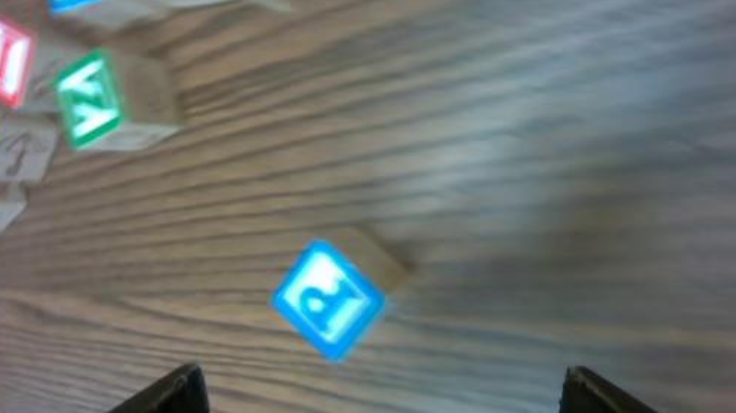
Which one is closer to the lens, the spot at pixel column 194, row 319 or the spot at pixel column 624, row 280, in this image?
The spot at pixel column 624, row 280
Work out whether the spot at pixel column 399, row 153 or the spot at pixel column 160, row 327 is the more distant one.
The spot at pixel column 160, row 327
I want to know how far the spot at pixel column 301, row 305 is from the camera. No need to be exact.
15 centimeters
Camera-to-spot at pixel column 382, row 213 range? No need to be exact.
17 centimeters
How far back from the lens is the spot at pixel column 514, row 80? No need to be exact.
15 centimeters
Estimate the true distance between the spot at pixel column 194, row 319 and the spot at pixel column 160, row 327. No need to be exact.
2 centimeters
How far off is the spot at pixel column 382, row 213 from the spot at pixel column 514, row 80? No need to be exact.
6 centimeters
